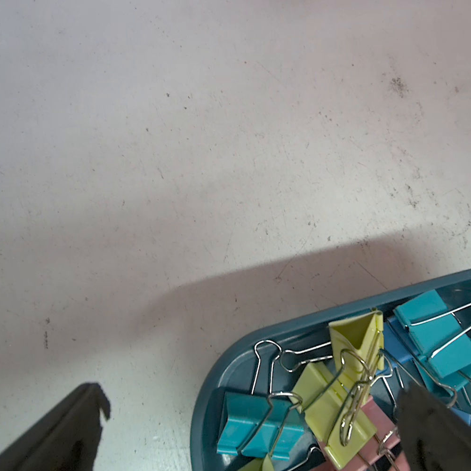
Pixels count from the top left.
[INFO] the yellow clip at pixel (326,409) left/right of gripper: Right
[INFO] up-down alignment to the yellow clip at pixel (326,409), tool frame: Down: 10.6 centimeters
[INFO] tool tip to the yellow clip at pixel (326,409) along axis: 7.1 centimeters
